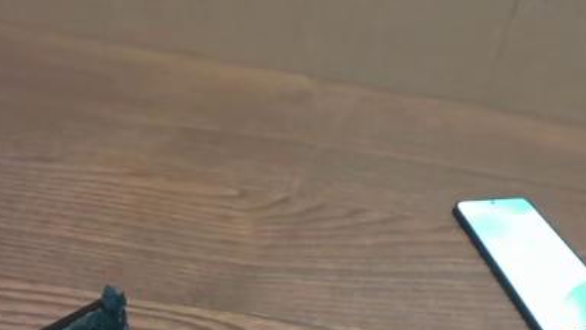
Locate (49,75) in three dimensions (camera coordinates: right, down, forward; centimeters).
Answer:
(-24.8, -9.3, 54.7)

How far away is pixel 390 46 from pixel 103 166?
35.0cm

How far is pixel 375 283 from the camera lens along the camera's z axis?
33.3cm

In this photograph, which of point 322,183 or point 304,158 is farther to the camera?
point 304,158

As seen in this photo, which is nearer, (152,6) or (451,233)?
(451,233)

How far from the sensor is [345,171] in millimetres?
445

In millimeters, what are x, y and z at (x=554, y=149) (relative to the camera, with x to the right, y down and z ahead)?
(296, -17, 521)

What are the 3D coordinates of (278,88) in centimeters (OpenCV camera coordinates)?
(-1.4, -8.8, 57.5)

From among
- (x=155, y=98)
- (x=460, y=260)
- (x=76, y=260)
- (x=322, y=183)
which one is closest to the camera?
(x=76, y=260)

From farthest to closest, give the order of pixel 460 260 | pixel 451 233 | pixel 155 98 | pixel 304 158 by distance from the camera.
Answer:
1. pixel 155 98
2. pixel 304 158
3. pixel 451 233
4. pixel 460 260

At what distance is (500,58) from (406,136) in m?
0.18

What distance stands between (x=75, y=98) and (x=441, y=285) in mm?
385

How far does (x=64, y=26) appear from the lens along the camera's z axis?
65.1 centimetres

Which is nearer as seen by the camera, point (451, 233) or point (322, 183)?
point (451, 233)

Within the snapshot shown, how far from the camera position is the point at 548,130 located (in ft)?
1.84

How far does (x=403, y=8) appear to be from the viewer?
565 mm

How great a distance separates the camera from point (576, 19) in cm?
53.3

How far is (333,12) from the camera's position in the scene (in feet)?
1.91

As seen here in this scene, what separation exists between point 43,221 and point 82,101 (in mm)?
180

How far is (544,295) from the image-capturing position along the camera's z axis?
323mm

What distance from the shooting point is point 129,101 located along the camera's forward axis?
516mm

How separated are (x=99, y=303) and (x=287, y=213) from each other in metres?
0.30

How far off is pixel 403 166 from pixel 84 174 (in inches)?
10.57
